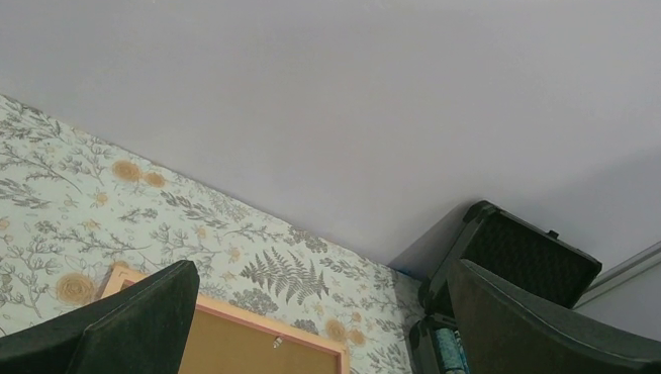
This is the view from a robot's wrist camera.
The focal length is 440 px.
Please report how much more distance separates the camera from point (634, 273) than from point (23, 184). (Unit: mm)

That's about 329mm.

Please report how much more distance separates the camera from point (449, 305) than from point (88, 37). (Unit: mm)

That's about 193mm.

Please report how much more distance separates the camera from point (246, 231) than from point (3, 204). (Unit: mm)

That's about 192mm.

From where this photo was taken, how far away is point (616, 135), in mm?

656mm.

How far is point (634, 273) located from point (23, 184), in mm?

Roughly 1046mm in a straight line.

